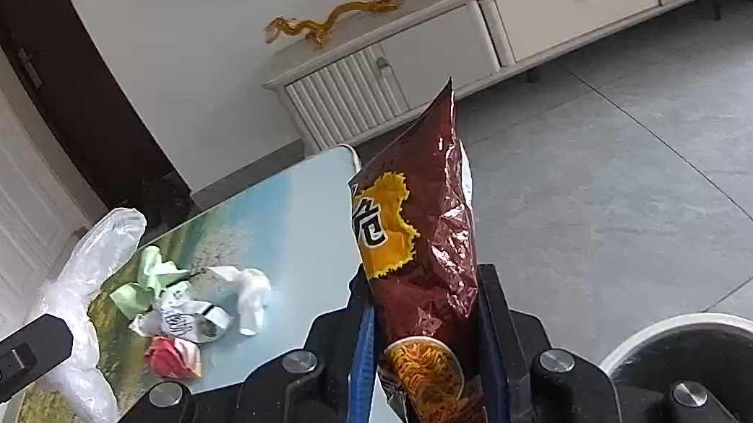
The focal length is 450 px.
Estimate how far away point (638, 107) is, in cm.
112.9
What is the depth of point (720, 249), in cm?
70.2
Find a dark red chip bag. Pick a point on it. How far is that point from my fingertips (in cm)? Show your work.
Where the fingertips would meet: pixel (429, 288), depth ≈ 12.9 cm
Dark red chip bag: pixel (410, 195), depth ≈ 11.5 cm
Forward = object depth - fingertip depth = 11.5 - 12.9 = -1.4 cm
Right of the fingertips ≈ -0.5 cm
Down from the fingertips ≈ -2.9 cm
Distance = sqrt(forward^2 + right^2 + down^2) = sqrt((-1.4)^2 + (-0.5)^2 + (-2.9)^2) = 3.3 cm
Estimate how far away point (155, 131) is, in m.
1.459
